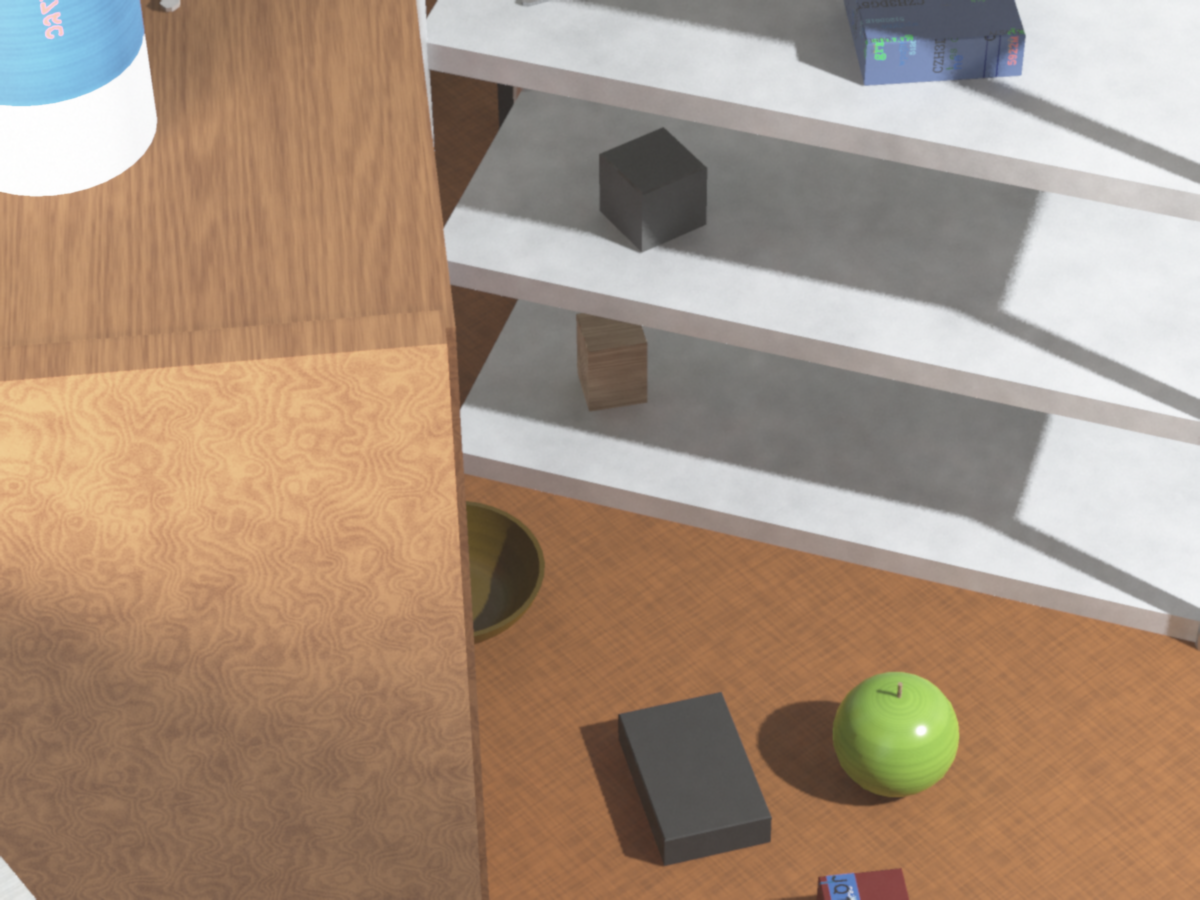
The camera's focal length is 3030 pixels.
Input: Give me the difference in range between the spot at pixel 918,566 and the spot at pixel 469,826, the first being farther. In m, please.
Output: About 0.54 m.
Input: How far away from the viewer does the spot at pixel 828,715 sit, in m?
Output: About 1.68 m.
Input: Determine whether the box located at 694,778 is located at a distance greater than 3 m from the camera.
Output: No.
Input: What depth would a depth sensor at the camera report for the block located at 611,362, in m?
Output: About 1.81 m.
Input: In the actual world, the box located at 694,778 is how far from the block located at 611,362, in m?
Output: About 0.30 m.
